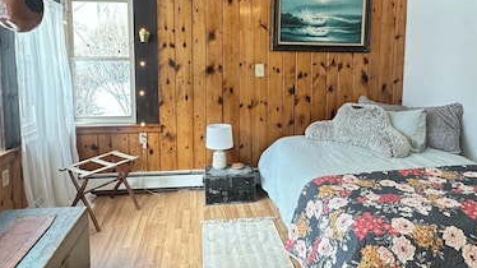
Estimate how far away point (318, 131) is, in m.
3.251
